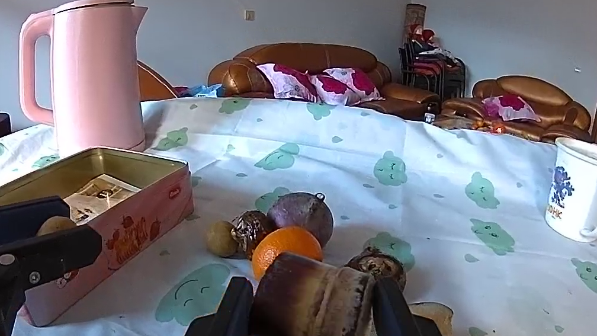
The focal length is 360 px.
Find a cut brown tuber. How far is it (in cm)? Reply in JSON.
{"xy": [311, 312], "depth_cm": 10.1}
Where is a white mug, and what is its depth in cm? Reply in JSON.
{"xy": [587, 173], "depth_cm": 29.4}
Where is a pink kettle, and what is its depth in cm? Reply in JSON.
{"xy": [93, 63], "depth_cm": 38.9}
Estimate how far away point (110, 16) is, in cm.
37.8
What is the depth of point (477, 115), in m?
3.11
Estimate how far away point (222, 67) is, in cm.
265.2
